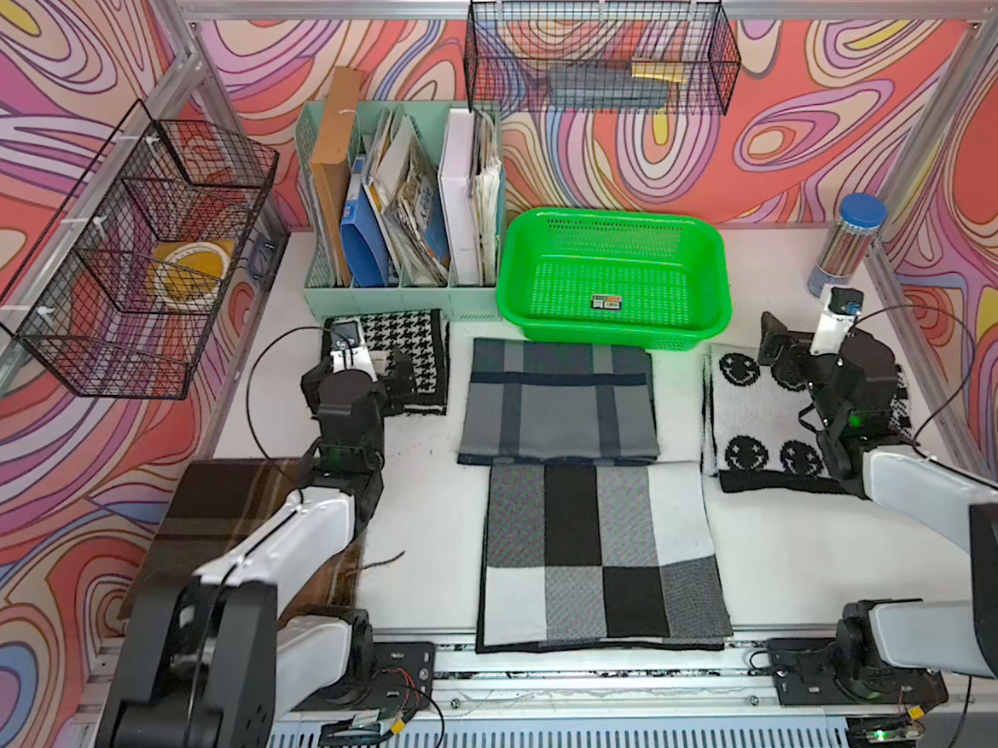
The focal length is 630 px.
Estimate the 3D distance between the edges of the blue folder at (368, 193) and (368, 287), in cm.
15.9
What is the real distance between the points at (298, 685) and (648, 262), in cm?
83.7
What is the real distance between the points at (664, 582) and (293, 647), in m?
0.454
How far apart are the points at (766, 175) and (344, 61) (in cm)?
77.3
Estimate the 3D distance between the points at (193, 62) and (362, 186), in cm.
30.9
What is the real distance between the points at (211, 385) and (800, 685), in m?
0.952
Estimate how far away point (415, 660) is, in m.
0.755
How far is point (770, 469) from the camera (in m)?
0.869
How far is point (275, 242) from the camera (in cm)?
122.1
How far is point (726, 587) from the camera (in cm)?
81.7
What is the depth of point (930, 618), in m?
0.566
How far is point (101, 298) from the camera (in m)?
0.730
